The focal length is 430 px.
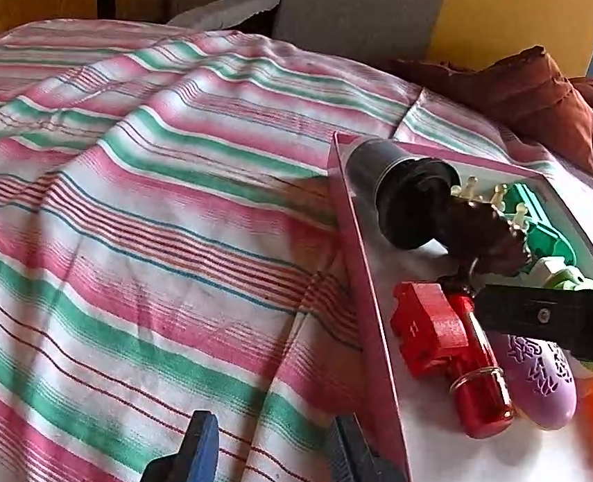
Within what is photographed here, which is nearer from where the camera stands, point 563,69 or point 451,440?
point 451,440

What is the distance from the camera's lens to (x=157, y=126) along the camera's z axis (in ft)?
1.07

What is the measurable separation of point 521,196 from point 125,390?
266mm

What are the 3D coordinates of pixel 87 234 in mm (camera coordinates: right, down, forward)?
(-121, -7, 228)

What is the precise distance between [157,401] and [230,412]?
0.03 metres

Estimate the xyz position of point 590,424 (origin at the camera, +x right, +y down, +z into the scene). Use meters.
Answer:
(0.166, 0.093, 0.178)

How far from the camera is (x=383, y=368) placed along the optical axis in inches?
6.25

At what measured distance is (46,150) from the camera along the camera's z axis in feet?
0.97

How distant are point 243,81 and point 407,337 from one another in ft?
1.05

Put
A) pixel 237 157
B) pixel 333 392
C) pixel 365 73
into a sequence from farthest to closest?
pixel 365 73
pixel 237 157
pixel 333 392

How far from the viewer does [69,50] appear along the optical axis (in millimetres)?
475

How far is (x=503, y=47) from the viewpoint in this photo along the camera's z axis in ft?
2.75

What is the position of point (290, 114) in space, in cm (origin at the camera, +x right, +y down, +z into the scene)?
(-0.4, -11.4, 37.1)

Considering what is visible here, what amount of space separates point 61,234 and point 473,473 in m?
0.25

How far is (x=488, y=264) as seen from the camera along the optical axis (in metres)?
0.22

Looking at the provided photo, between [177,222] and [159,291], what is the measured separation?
2.13 inches

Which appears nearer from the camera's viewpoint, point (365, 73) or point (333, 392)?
point (333, 392)

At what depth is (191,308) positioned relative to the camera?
0.20 metres

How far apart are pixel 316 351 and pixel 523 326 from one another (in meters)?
0.09

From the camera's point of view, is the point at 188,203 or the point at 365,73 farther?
the point at 365,73

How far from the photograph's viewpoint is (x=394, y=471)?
8.4 cm

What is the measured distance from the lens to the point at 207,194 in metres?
0.27

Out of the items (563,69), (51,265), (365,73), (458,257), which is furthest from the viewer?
(563,69)
